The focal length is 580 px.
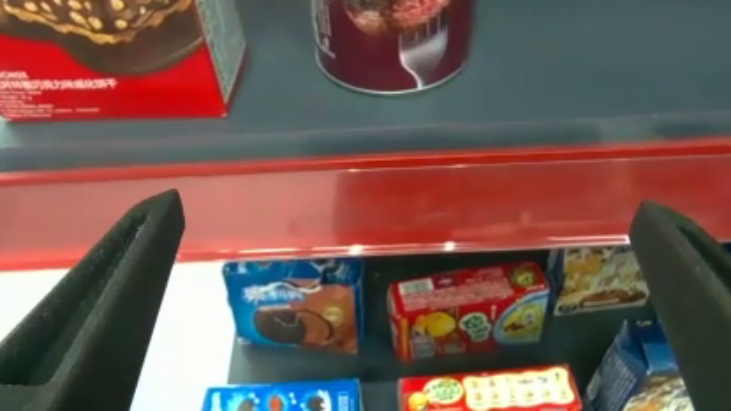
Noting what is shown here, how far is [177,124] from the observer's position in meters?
0.234

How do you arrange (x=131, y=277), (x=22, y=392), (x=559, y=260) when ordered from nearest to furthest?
(x=22, y=392), (x=131, y=277), (x=559, y=260)

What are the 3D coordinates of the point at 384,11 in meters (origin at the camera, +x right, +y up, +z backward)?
(0.007, 0.071, -0.217)

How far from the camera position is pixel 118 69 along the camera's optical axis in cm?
22.2

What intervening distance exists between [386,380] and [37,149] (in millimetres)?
447

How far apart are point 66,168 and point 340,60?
4.66 inches

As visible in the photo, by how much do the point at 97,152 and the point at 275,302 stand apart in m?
0.379

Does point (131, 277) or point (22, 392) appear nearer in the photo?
point (22, 392)

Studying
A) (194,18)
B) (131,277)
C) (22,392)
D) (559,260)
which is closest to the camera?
(22,392)

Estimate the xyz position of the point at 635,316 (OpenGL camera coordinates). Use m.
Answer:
(0.300, -0.124, -0.631)

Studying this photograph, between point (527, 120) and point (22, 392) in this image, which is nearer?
point (22, 392)

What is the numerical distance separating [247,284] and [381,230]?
1.237ft

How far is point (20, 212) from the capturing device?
0.228 meters

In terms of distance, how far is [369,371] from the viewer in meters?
0.601

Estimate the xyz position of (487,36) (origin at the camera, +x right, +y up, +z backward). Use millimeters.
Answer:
(54, 75, -264)

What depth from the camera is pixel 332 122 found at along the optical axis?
0.230 meters

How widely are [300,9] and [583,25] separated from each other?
5.23 inches

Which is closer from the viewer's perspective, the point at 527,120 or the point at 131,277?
the point at 131,277

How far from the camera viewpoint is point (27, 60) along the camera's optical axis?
0.219 metres

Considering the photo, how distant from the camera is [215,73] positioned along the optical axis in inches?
8.81

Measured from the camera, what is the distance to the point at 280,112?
23.7 cm

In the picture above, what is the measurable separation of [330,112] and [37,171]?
0.386ft

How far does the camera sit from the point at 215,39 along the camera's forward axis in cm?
22.4
